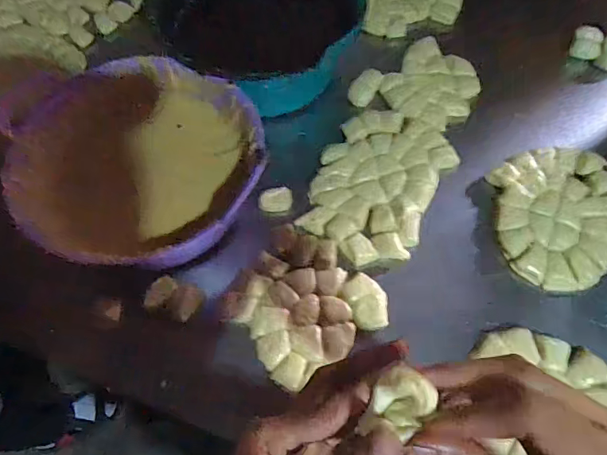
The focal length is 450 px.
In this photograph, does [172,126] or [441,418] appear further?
[172,126]

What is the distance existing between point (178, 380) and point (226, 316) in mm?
88

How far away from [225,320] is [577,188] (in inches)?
19.39

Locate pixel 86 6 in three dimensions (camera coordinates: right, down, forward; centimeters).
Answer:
(-38.2, -38.8, 78.4)

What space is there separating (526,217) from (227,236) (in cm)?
38.2

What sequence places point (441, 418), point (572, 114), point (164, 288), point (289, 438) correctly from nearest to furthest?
point (441, 418) < point (289, 438) < point (164, 288) < point (572, 114)

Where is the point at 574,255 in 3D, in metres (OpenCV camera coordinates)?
(0.337, 0.035, 0.555)

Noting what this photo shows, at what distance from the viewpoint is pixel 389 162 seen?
0.624 meters

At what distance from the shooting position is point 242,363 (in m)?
0.518

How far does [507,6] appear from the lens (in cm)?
73.4

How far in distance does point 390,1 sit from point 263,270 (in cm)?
52.0

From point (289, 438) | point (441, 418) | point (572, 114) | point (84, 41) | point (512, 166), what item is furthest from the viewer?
point (84, 41)

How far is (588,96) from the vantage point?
2.275ft

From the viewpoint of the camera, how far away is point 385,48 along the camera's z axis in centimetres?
75.3

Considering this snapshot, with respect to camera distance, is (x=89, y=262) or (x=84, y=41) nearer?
(x=89, y=262)

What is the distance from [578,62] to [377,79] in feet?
1.068

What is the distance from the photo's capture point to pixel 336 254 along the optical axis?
56.4 centimetres

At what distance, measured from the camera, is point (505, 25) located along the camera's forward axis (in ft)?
2.428

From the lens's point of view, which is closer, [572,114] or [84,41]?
[572,114]

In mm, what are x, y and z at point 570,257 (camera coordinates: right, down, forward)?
(332, 37, 554)

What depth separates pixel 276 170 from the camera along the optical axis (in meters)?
0.651

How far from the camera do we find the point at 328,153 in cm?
63.4

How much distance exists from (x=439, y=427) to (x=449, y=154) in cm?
49.4
